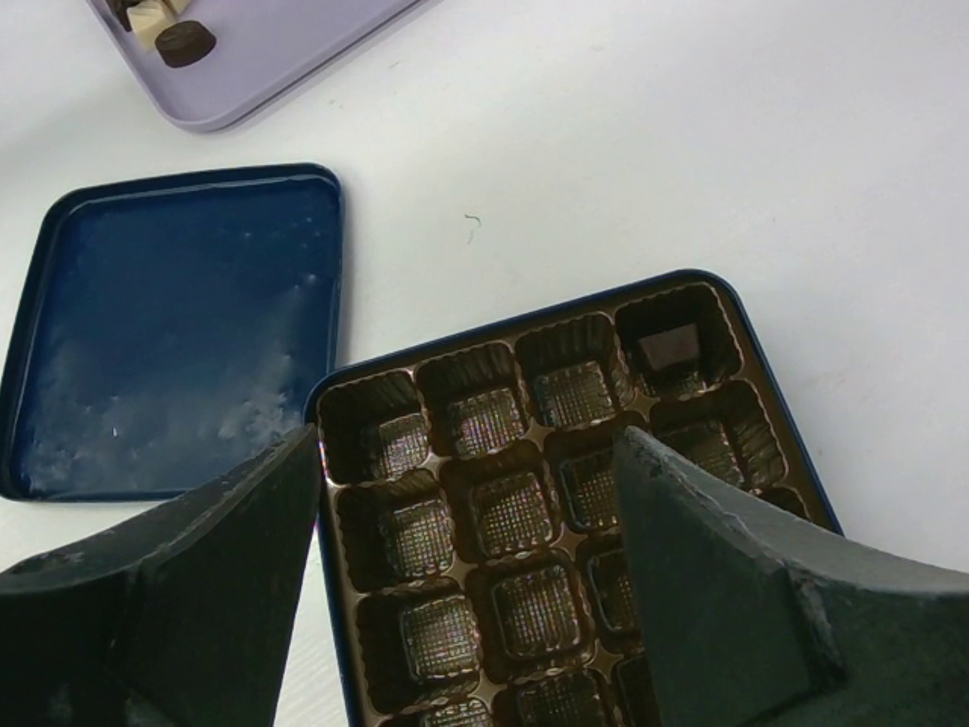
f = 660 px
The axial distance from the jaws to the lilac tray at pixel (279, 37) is 345 mm.
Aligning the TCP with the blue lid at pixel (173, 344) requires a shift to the left.
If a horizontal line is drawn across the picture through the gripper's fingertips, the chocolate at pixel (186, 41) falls above it.
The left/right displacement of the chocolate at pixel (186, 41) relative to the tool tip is 178 mm to the left.
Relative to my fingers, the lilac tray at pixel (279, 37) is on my left.
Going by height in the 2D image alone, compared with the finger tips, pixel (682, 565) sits lower.
